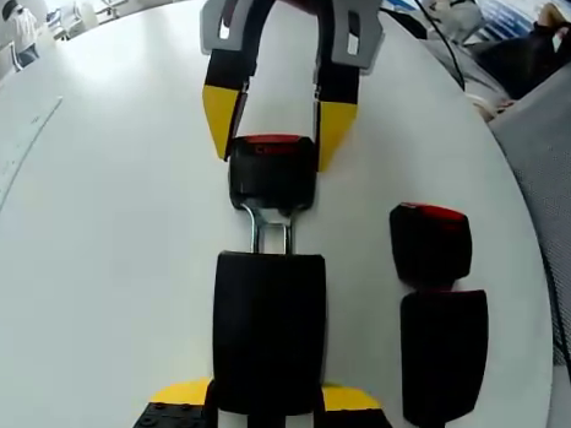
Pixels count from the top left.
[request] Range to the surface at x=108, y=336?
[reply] 4.4 inches
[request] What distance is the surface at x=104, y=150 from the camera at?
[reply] 7.0 inches
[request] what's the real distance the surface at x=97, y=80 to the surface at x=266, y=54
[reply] 8.7 inches
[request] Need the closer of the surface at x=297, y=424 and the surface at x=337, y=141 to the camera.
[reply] The surface at x=297, y=424
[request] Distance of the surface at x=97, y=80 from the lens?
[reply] 9.6 inches
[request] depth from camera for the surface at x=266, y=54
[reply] 10.2 inches
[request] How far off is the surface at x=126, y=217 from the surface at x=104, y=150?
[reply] 3.2 inches
